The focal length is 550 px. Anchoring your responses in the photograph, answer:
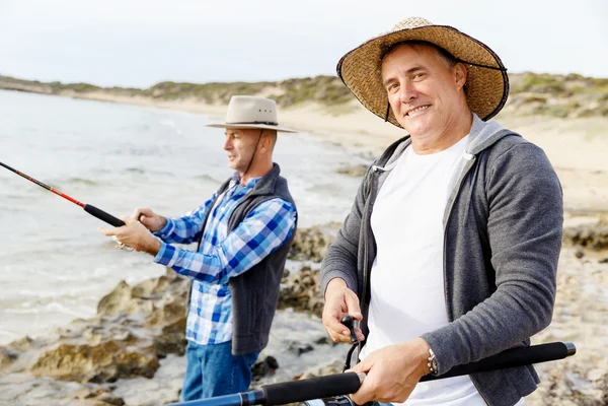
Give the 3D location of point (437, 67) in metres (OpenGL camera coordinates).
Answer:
(0.47, 0.47, -1.93)

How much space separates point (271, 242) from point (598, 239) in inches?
330

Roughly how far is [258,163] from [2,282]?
716cm

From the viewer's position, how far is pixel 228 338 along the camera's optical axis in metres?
3.03

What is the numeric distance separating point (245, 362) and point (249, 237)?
754mm

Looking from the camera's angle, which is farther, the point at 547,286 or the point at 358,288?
the point at 358,288

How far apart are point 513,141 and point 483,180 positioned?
14 cm

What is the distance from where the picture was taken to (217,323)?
10.0 ft

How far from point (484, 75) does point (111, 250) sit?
381 inches

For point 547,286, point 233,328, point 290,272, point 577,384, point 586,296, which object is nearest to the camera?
point 547,286

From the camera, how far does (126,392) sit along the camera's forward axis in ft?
15.8

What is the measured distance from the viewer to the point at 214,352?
3043 millimetres

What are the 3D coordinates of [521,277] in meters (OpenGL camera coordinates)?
(0.59, -0.20, -1.50)

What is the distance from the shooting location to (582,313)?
623 centimetres

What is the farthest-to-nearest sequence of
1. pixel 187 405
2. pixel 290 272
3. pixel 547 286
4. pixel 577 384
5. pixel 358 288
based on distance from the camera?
1. pixel 290 272
2. pixel 577 384
3. pixel 358 288
4. pixel 547 286
5. pixel 187 405

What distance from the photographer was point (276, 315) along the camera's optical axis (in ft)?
21.9

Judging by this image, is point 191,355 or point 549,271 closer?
point 549,271

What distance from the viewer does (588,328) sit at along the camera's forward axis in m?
5.69

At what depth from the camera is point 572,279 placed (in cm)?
749

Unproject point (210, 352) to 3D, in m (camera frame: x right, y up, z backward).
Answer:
(-0.52, -0.83, -3.05)

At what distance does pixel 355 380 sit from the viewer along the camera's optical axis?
1508 millimetres

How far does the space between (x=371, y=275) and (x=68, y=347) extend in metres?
4.05

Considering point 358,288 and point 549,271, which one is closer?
point 549,271
